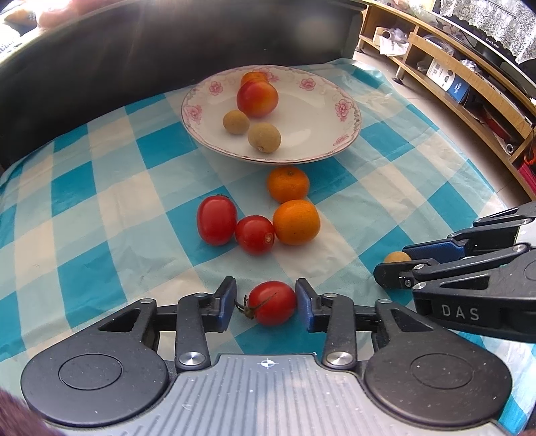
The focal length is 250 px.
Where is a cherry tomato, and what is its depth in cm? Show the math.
Pixel: (272, 303)
Opposite edges: (262, 282), (283, 323)
Apparent span = sqrt((283 - 262)^2 + (323 - 282)^2) = 46 px
Actual span ≈ 2.7 cm
Depth = focal length * actual span / apparent span = 250 * 2.7 / 46 = 14.7 cm
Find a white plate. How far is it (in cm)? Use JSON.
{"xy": [303, 134], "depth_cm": 23.8}
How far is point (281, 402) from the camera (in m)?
0.047
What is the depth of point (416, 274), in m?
0.124
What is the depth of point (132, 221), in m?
0.180
